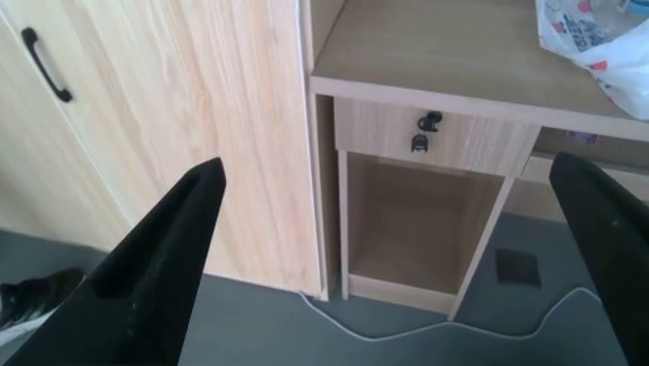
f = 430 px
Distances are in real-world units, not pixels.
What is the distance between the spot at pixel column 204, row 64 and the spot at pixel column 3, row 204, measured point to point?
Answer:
29.8 inches
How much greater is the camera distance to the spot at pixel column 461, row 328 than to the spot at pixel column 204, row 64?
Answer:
16.3 inches
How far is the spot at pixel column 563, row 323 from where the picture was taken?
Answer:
40.0 inches
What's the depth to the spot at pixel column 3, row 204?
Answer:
41.0 inches
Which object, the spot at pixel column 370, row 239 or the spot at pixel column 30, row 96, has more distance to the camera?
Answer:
the spot at pixel column 370, row 239
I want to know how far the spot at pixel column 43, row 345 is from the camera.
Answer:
2.9 inches
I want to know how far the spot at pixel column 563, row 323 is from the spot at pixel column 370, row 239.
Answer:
20.1 inches
